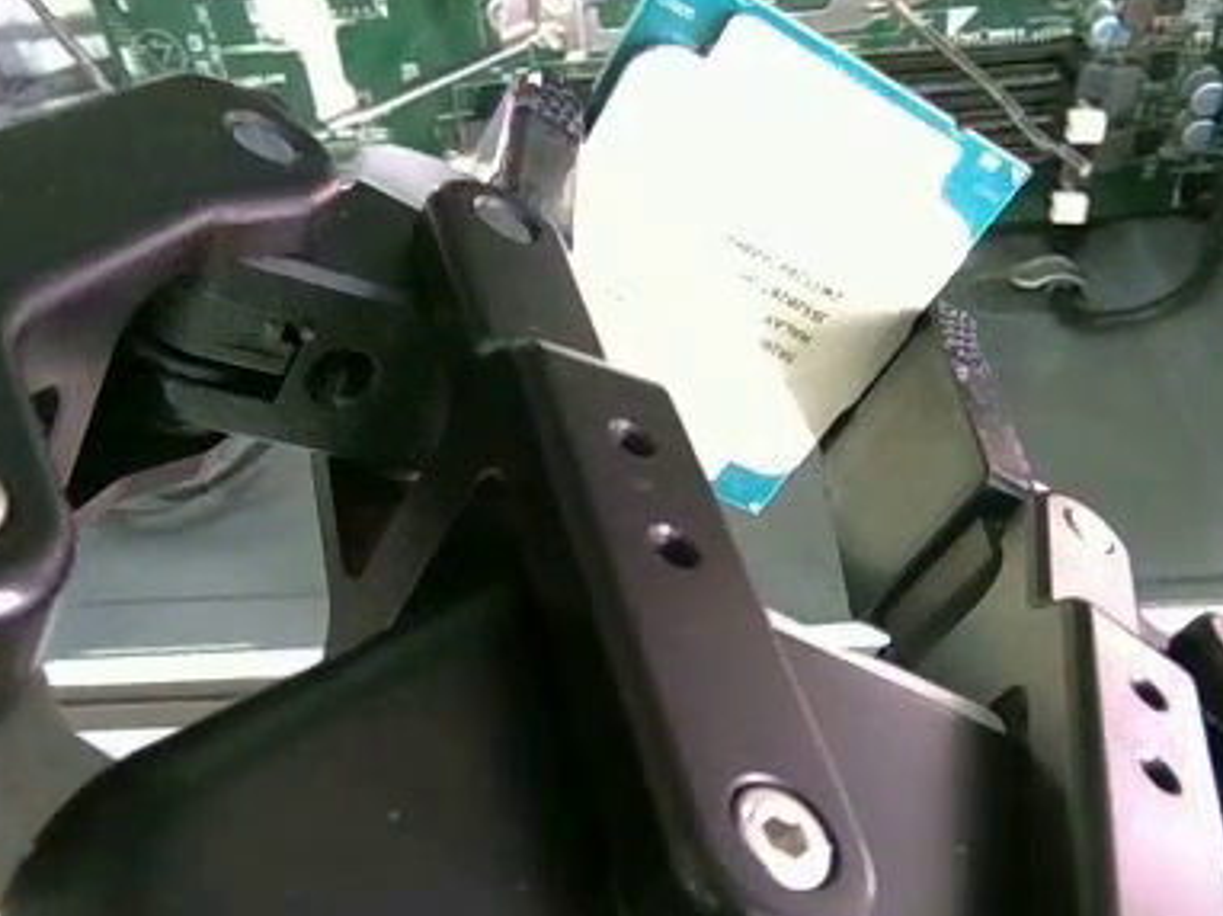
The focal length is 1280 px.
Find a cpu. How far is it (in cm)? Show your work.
Position in the image: (801, 216)
Edge pixels: (589, 149), (892, 342)
Apparent size = sqrt((892 - 589)**2 + (342 - 149)**2) = 359 px
Real size ~ 3.9 cm
Distance = focal length * real size / apparent size = 1280 * 3.9 / 359 = 13.9 cm
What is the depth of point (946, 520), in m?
0.122
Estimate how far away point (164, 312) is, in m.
0.093
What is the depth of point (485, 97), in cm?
30.5
